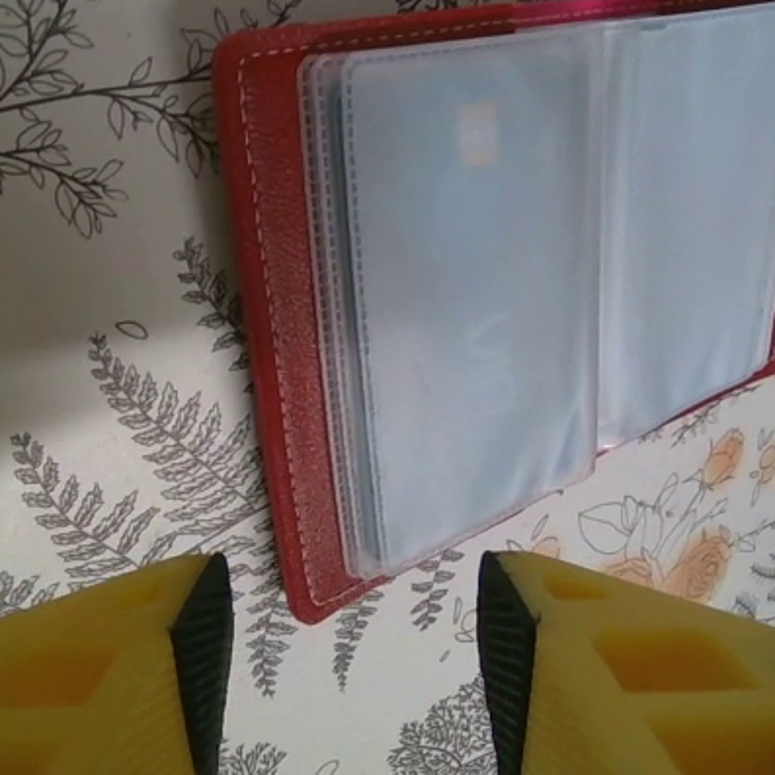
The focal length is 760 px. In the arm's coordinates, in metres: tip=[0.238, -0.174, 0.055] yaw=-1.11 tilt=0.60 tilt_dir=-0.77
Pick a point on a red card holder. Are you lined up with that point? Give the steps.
Red card holder: at (258, 63)
Where the gripper would land if lowered vertically: (213, 455)
Error right in the image ≈ 0.006 m
Error up in the image ≈ 0.063 m
Image right, in the arm's axes = (cos(yaw), sin(yaw)) = (cos(-1.11), sin(-1.11)) = (0.445, -0.896)
Image up, in the arm's axes = (-sin(yaw), cos(yaw)) = (0.896, 0.445)
Move = error right × image right + error up × image up = 0.006 × (0.445, -0.896) + 0.063 × (0.896, 0.445) = (0.059, 0.023) m
Target = tip + move = (0.238, -0.174) + (0.059, 0.023) = (0.297, -0.151) m
Distance to move = √(0.059² + 0.023²) = 0.063 m
Lined up (within 0.02 m)? 0.063 ≥ 0.02, so no
